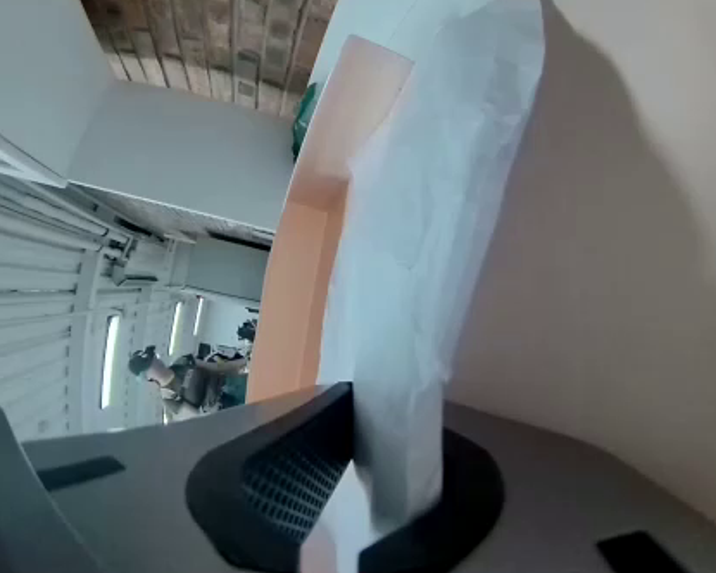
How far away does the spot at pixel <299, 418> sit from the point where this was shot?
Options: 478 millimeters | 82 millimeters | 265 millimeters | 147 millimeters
82 millimeters
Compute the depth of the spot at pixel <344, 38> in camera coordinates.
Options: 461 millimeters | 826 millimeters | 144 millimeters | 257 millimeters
257 millimeters
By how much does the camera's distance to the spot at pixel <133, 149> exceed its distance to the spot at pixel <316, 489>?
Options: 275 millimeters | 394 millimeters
275 millimeters
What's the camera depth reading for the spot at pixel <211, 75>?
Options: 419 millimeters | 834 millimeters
419 millimeters
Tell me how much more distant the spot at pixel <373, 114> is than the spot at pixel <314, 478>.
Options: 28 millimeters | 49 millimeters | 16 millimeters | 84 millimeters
84 millimeters
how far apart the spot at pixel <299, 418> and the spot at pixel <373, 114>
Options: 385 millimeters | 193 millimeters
193 millimeters
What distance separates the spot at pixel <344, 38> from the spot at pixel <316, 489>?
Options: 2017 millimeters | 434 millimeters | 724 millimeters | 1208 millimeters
434 millimeters
